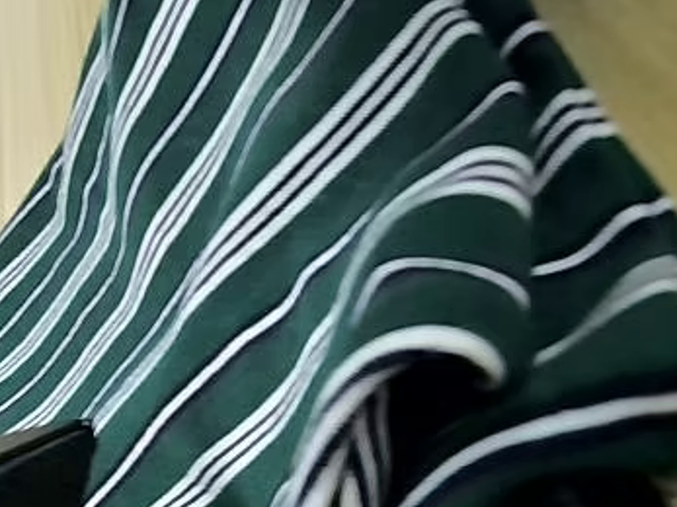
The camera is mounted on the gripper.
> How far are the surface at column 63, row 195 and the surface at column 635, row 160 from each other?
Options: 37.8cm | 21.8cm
21.8cm
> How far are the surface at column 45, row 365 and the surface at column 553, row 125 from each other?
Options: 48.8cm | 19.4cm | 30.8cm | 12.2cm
19.4cm
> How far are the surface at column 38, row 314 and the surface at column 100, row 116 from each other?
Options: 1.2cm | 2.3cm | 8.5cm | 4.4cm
8.5cm
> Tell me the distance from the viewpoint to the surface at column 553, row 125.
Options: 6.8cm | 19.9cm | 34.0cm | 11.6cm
11.6cm
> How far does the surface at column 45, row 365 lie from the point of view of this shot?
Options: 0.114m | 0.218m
0.218m
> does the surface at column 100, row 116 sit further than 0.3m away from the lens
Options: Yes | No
No
